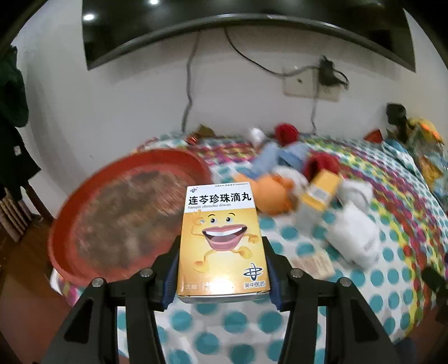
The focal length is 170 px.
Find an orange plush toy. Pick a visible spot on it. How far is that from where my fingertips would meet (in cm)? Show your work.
Where the fingertips would meet: at (220, 238), depth ≈ 13.1 cm
Orange plush toy: at (271, 191), depth ≈ 21.4 cm
Forward = object depth − fingertip depth = 21.4 − 13.1 = 8.3 cm
Right of the fingertips ≈ 6.5 cm
Down from the fingertips ≈ -3.7 cm
Distance = √(forward² + right² + down²) = √(8.3² + 6.5² + (-3.7)²) = 11.2 cm
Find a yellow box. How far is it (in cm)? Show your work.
Location: (221, 256)
Edges: (180, 246), (261, 240)
Span in the image = √((261 − 180)² + (246 − 240)²) = 81 px
Real span ≈ 5.0 cm
Depth = focal length × real span / span in the image = 170 × 5.0 / 81 = 10.5 cm
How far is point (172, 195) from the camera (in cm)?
29.7
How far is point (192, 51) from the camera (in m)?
0.334
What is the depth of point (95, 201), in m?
0.311
